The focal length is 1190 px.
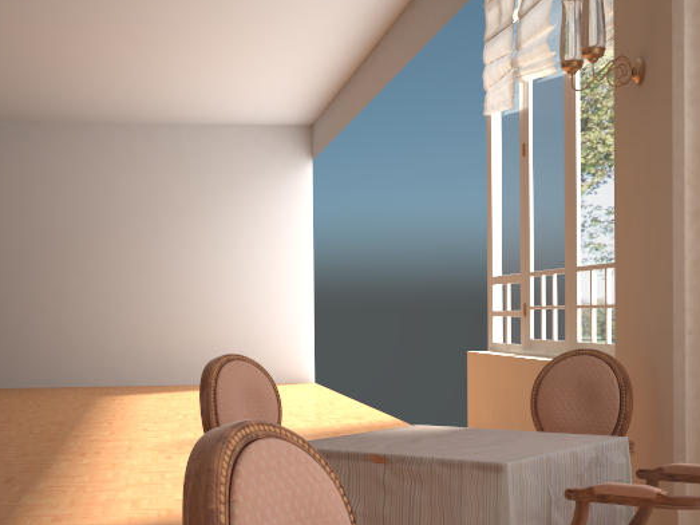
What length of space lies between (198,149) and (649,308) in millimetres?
14451

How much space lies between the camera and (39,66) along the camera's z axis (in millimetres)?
13947

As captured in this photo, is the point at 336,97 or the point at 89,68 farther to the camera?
the point at 336,97

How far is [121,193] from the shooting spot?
18.1 meters

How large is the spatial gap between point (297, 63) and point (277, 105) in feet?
9.07

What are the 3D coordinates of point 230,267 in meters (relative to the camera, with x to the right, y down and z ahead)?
(-1.84, 0.08, 18.27)

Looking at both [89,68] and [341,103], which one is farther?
[341,103]

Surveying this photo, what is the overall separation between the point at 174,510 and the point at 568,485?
3.52m

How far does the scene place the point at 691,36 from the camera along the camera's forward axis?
4.18 meters

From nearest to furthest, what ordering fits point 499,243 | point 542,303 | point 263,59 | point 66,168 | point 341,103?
point 542,303 < point 499,243 < point 263,59 < point 341,103 < point 66,168

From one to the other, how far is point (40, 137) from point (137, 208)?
1.78 m

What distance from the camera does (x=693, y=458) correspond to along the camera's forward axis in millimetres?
4118

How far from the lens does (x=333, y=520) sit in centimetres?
158

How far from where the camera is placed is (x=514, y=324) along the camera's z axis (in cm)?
773

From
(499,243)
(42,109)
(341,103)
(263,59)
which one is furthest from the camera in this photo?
(42,109)

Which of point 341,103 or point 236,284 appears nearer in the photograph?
point 341,103

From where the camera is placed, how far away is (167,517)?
6.18 metres

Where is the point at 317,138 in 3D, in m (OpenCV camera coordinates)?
(-0.49, -1.84, 17.91)

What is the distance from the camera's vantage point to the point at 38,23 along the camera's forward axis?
11933 millimetres

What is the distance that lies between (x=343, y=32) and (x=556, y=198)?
611 centimetres

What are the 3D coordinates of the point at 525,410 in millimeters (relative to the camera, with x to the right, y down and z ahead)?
(1028, 870, 6969)

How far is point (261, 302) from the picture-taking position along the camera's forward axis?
18330mm

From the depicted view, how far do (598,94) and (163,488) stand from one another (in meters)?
3.47
